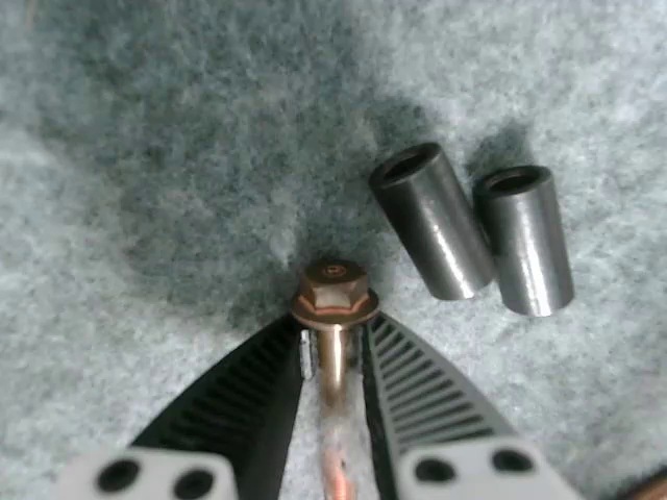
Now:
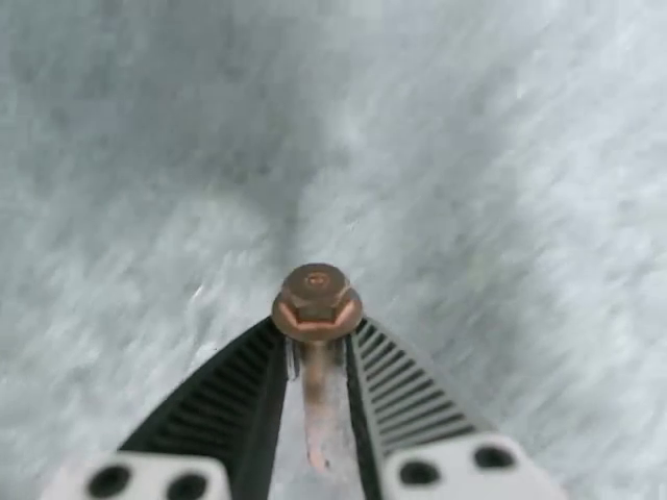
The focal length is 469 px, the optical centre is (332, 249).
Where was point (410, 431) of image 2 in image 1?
on the gripper
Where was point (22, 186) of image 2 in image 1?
out of view
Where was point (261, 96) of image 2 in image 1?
out of view
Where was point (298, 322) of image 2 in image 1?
moved
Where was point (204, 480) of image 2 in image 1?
on the gripper
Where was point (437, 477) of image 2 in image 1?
on the gripper
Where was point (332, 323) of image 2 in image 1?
moved
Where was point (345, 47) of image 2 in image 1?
out of view
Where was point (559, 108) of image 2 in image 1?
out of view
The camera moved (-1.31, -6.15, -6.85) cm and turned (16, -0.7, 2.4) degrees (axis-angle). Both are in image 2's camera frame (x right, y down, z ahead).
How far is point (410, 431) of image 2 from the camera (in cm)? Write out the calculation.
Match in image 1: it moves with the camera, so can't triangulate
Depth by eye ≈ 8.4 cm
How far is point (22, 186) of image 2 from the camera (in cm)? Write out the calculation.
Match in image 1: out of view, so can't triangulate
Depth by eye ≈ 14.6 cm
